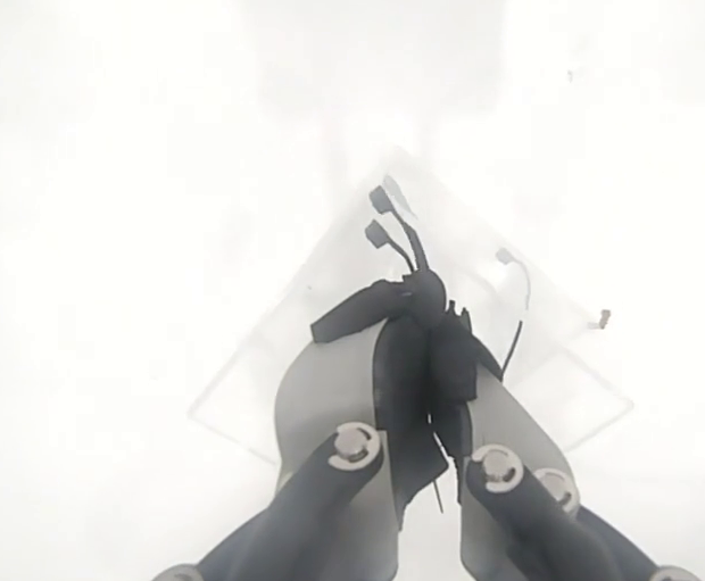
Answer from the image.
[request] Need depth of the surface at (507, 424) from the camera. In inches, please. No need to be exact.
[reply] ~4 inches.
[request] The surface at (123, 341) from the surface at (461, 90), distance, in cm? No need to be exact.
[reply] ~15 centimeters.
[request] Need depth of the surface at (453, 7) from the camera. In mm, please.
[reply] ~132 millimeters.
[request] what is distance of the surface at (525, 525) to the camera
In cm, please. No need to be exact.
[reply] ~7 centimeters.
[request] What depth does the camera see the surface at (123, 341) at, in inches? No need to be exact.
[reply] ~8 inches.
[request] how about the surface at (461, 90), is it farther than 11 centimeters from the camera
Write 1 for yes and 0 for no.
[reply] 1
